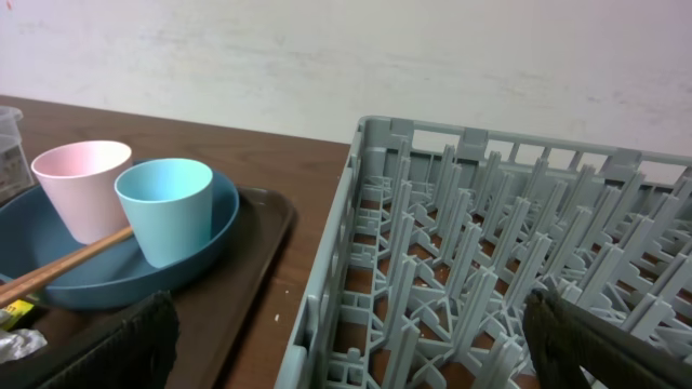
Am I, at my fingertips, closer than 57 cm to the pink cup?
Yes.

Going 4.7 cm along the direction the fingers point: short of the chopstick still?
Yes.

how far the brown tray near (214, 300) from gripper fingers
(Unit: centimeters)
24.2 cm away.

